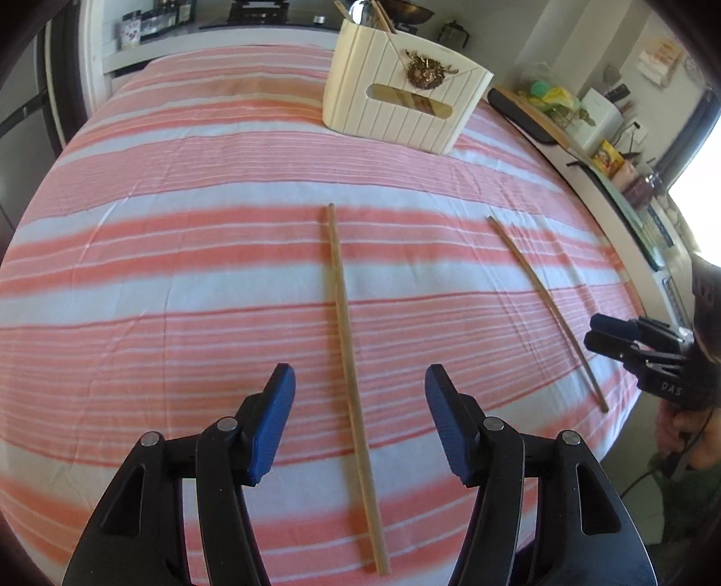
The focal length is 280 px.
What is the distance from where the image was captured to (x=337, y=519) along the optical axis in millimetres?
102

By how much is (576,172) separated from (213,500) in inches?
26.65

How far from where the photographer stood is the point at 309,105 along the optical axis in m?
0.278

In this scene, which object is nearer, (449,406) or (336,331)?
(449,406)

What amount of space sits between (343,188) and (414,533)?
23.9 centimetres

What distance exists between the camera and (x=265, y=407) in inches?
3.27

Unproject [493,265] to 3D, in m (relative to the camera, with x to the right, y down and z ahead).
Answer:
(0.117, -0.028, 0.219)

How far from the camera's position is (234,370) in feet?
0.413

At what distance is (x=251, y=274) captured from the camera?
15.4 cm

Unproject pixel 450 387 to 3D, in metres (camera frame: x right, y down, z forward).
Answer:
(0.034, 0.033, 0.094)

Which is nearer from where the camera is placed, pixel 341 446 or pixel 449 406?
pixel 449 406

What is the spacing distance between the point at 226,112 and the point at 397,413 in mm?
328

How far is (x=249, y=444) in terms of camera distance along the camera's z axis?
2.65 inches

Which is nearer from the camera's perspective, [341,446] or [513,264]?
[341,446]

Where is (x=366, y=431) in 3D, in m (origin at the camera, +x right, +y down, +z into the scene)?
(0.004, 0.067, 0.129)

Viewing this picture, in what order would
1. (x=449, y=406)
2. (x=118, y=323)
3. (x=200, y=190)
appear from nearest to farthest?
1. (x=449, y=406)
2. (x=118, y=323)
3. (x=200, y=190)

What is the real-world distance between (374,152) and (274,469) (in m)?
0.273

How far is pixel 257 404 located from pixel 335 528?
0.078 m

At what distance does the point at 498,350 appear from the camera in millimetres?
176

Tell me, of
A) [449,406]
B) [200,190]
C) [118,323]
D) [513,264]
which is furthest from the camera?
[513,264]

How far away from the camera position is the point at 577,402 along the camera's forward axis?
0.563 feet

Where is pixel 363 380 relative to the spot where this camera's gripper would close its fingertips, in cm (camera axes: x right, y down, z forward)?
(0.3, 0.8, 1.2)

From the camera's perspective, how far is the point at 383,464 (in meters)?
0.121

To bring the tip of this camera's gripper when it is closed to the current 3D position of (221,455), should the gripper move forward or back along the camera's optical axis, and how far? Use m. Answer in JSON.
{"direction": "back", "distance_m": 0.071}

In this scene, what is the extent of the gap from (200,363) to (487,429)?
0.423ft

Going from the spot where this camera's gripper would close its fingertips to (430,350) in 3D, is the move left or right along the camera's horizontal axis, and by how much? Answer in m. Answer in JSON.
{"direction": "right", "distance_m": 0.044}

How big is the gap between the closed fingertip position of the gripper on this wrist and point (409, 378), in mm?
36
